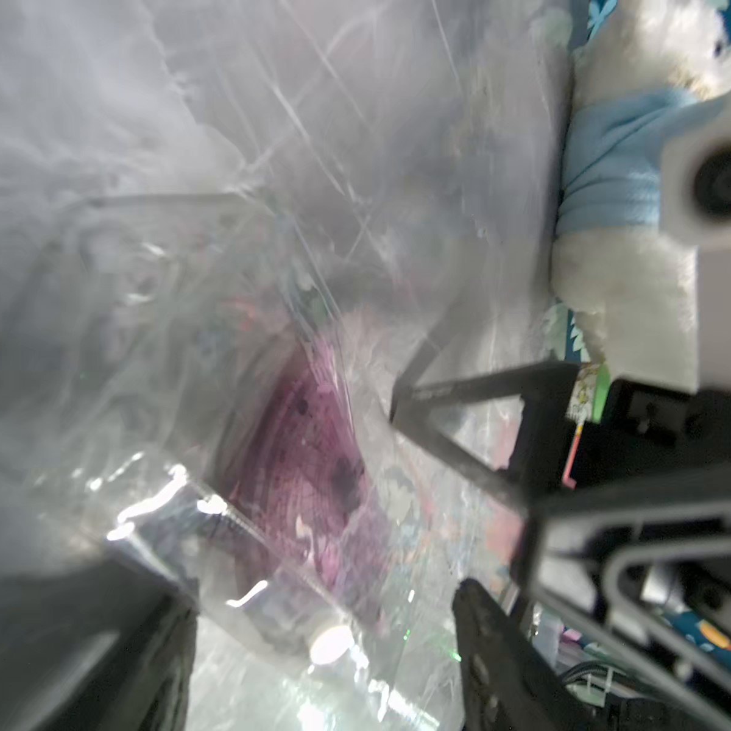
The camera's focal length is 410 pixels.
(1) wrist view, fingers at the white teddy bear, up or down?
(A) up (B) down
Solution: (A) up
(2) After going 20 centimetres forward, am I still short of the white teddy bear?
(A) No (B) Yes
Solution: (B) Yes
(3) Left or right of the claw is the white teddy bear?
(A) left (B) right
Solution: (B) right
